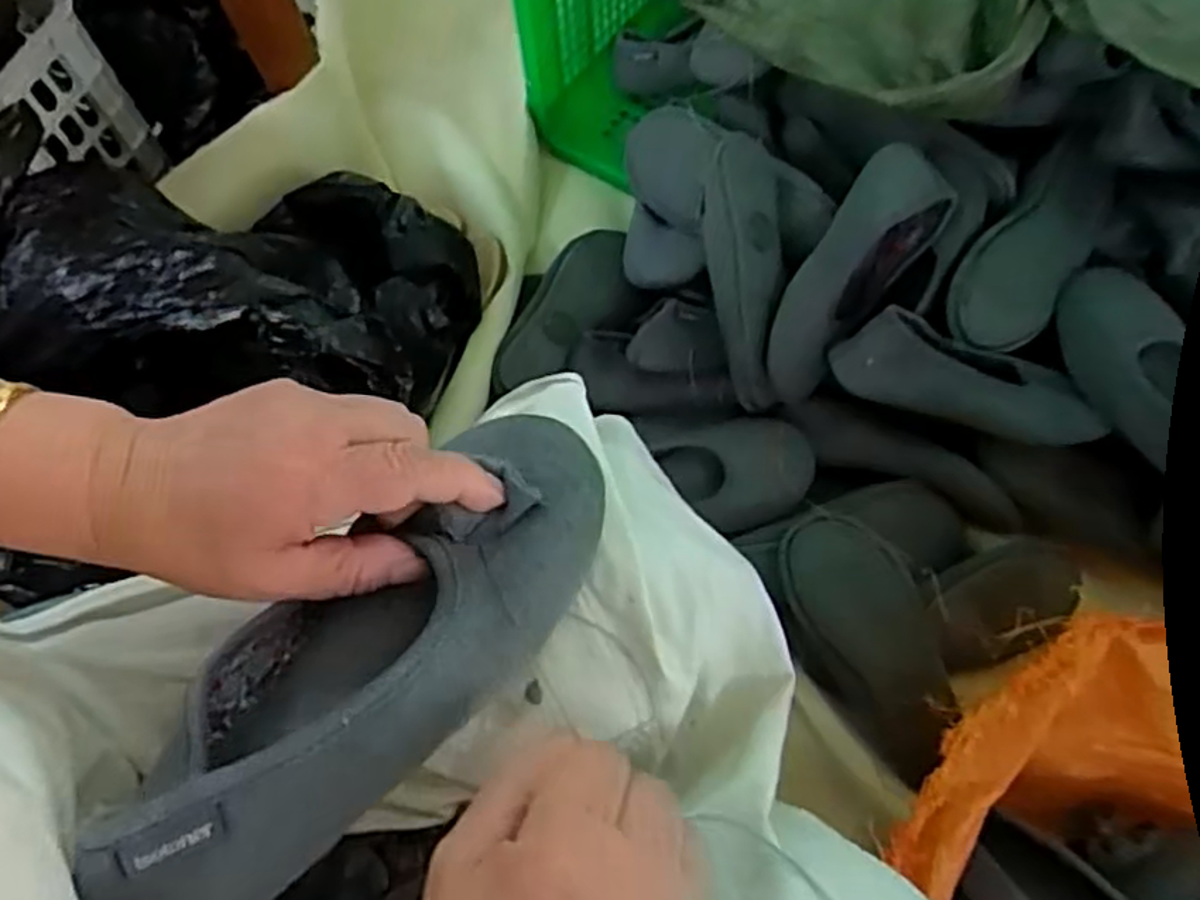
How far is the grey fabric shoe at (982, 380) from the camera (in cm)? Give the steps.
Opposite edges: (831, 349), (1109, 428)
True span across the view ≈ 24.5 cm
Span in the image = √((1109 − 831)² + (428 − 349)²) = 289 px
Focal length ≈ 900 px
Depth = focal length × true span ÷ span in the image = 900 × 24.5 ÷ 289 = 76.3 cm
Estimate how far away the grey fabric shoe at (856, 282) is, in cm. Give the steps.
Opposite edges: (931, 162), (769, 379)
True span across the view ≈ 24.0 cm
Span in the image = √((931 − 769)² + (379 − 162)²) = 271 px
Depth = focal length × true span ÷ span in the image = 900 × 24.0 ÷ 271 = 79.7 cm
